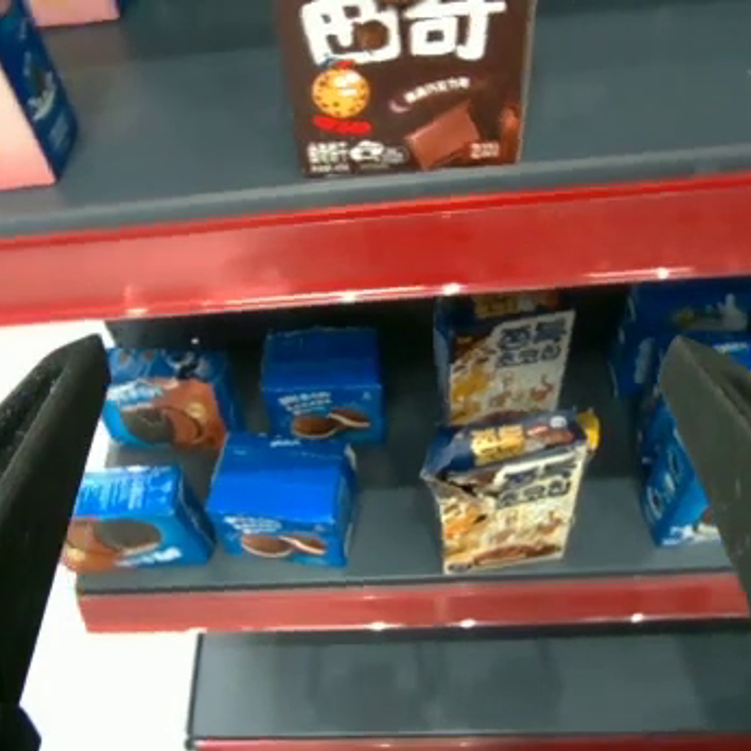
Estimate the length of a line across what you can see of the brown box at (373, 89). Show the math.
Physical size ≈ 7.5 cm
Edge pixels: (288, 89), (525, 89)
Apparent size = 525 − 288 = 237 px
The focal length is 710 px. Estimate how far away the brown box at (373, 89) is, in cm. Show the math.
Depth = focal length × physical size / apparent size = 710 × 7.5 / 237 = 22.5 cm
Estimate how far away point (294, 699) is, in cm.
90.2
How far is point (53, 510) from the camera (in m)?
0.104
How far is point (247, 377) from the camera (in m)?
0.697
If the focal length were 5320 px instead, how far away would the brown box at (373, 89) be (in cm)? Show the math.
Depth = focal length × physical size / apparent size = 5320 × 7.5 / 237 = 168.4 cm
